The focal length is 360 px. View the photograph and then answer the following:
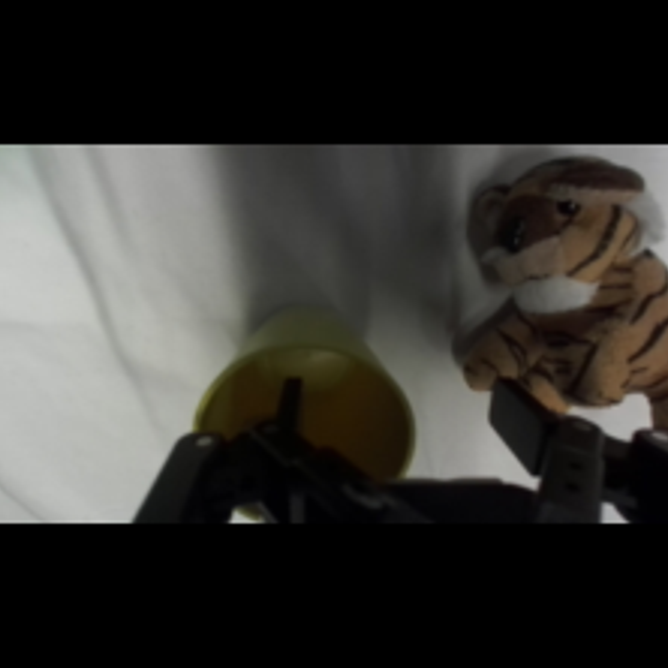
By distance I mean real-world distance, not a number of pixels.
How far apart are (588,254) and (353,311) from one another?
10.5 cm

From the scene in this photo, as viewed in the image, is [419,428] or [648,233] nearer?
[648,233]

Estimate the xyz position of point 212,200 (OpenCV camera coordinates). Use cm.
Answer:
(-5.8, -6.4, 17.4)

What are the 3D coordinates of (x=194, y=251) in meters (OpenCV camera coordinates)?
(-0.070, -0.041, 0.182)

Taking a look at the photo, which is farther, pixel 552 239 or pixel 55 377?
pixel 55 377

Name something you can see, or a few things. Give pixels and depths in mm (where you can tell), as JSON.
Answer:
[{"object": "striped tiger toy", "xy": [576, 290], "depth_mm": 140}, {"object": "yellow cup", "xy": [305, 395]}]

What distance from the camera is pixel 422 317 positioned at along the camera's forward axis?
19.7 centimetres

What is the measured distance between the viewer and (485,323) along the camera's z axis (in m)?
0.194

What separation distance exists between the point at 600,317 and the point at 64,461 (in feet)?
0.969

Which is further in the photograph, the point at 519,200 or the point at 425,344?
the point at 425,344

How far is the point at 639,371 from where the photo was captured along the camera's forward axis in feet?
0.476

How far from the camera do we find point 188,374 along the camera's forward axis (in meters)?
0.205

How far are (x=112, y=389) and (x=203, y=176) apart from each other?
5.08 inches

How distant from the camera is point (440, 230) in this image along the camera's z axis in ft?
0.597

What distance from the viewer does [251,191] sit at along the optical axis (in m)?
0.173

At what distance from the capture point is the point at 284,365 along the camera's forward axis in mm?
190

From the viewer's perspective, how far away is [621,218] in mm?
132

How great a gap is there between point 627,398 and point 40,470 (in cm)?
36.3
